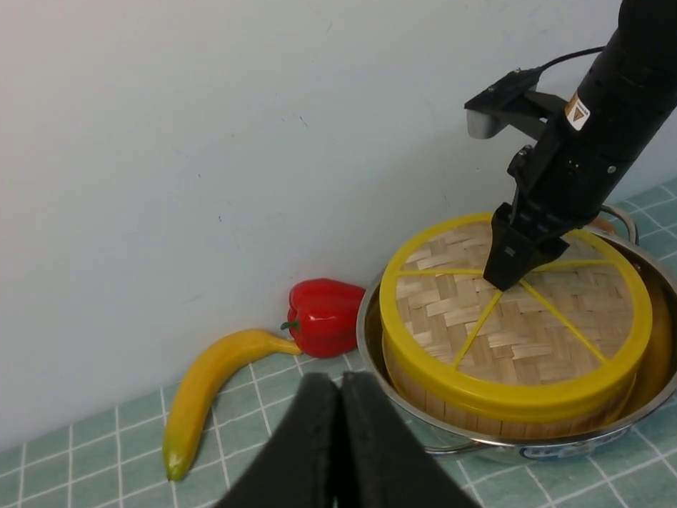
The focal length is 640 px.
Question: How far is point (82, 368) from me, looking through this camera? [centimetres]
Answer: The depth is 62.8 centimetres.

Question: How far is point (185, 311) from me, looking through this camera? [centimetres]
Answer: The depth is 63.5 centimetres.

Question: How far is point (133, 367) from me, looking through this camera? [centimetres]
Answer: The depth is 65.0 centimetres.

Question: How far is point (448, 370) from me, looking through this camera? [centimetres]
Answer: The depth is 49.1 centimetres.

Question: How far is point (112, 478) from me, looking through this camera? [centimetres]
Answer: The depth is 58.4 centimetres.

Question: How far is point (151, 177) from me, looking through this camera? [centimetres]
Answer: The depth is 54.8 centimetres.

